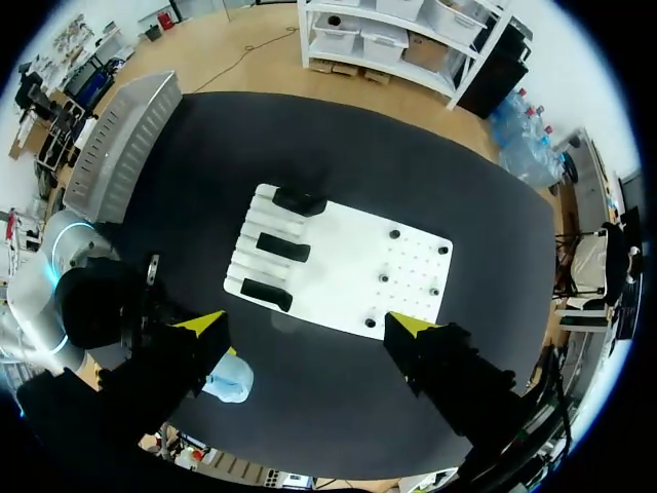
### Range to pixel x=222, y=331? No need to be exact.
90 millimeters

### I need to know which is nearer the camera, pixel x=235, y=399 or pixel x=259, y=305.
Pixel x=235, y=399

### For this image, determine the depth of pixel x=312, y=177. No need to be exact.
301 millimeters

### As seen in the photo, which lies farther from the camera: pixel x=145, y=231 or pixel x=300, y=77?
Pixel x=300, y=77

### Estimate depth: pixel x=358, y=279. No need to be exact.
270 millimeters

